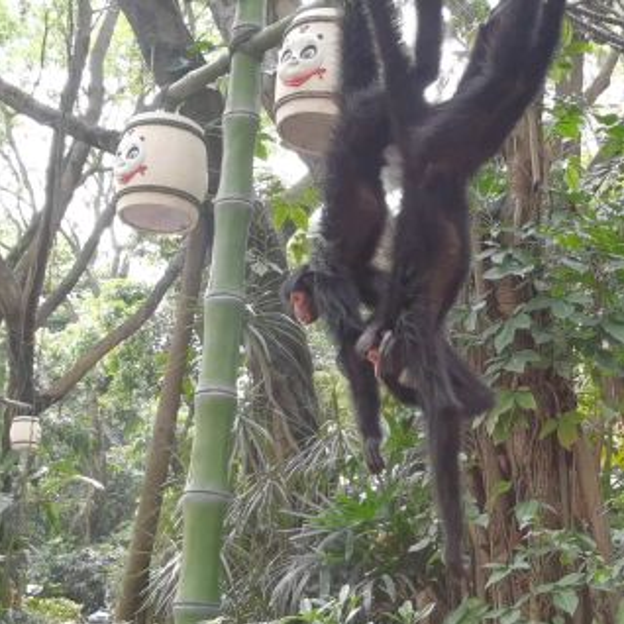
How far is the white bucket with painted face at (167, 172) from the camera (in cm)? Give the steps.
Opposite edges: (160, 110), (160, 234)
True size ≈ 37.8 cm
Size in the image = 234 − 110 = 124 px
Focal length ≈ 1190 px
Distance from the camera = focal length × true size ÷ size in the image = 1190 × 37.8 ÷ 124 = 362.8 cm
